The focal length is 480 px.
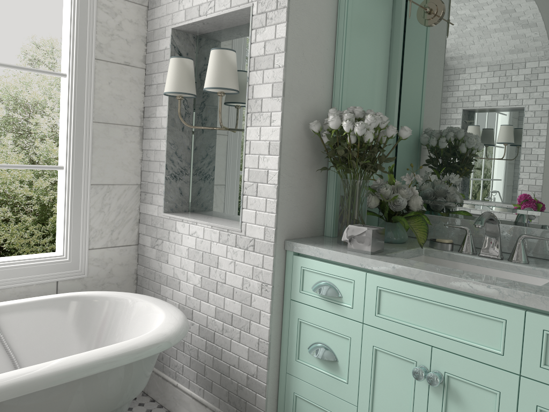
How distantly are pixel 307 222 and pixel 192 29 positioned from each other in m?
1.34

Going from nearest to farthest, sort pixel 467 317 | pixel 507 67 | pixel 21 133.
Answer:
pixel 467 317 < pixel 507 67 < pixel 21 133

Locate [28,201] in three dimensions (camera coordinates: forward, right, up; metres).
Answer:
(7.34, -3.81, -0.24)

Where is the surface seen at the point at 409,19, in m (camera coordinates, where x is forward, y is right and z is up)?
(2.59, 0.73, 0.91)

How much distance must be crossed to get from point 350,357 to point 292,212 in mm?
694

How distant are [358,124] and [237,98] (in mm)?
874

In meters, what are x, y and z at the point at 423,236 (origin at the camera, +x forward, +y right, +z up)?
(2.19, 0.69, -0.23)

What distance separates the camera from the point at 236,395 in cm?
239

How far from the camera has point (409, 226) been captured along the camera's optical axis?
221 cm

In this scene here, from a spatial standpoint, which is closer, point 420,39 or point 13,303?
point 13,303

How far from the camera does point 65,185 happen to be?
8.85 ft

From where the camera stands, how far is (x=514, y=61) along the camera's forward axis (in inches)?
87.0

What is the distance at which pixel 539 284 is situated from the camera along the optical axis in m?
1.93

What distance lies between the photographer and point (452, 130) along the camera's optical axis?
95.2 inches

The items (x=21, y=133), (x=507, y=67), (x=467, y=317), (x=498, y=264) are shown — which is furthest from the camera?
(x=21, y=133)

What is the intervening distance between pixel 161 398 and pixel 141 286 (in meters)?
0.68

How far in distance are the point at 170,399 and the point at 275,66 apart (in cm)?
200

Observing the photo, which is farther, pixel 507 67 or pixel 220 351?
pixel 220 351

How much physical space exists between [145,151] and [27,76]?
17.5ft

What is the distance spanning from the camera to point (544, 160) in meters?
2.12

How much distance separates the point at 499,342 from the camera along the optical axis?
5.17 feet

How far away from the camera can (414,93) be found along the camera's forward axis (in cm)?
257
